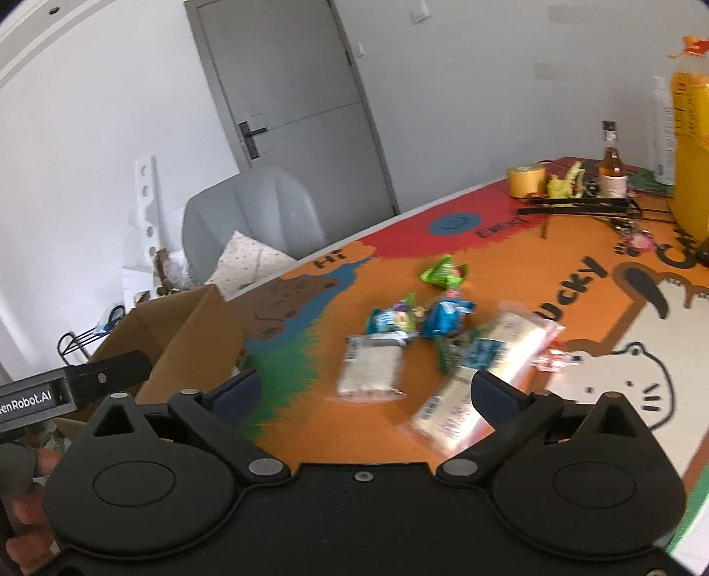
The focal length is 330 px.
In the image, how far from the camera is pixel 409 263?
1.557 feet

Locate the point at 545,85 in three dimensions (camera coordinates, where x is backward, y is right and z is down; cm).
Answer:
(-74.4, 54.6, -62.4)

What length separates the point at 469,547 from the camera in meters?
0.04

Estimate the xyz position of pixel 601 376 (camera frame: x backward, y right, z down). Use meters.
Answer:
(-0.216, 0.196, 0.070)

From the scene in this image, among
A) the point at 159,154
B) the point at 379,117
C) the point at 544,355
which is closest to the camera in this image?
the point at 544,355

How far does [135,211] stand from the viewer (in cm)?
158.2

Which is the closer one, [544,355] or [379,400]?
[544,355]

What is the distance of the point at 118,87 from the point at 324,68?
4.205ft

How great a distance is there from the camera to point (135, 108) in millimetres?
1353

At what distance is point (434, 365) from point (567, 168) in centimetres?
66.7

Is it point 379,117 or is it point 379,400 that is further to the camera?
point 379,117

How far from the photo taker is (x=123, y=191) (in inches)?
59.35

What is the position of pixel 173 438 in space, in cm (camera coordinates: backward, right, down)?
(-7.4, -5.3, 4.0)

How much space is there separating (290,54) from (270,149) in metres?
0.62

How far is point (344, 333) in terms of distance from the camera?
37.8 cm

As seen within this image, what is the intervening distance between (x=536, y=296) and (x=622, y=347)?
0.388 ft

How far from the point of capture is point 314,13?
1503mm

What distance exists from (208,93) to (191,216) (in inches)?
41.32

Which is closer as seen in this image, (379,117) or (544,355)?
(544,355)

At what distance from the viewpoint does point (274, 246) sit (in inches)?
44.72

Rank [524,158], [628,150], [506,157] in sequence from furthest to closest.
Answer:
[506,157], [524,158], [628,150]

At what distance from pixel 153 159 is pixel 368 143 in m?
1.34

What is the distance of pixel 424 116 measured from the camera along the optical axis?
56.25 inches
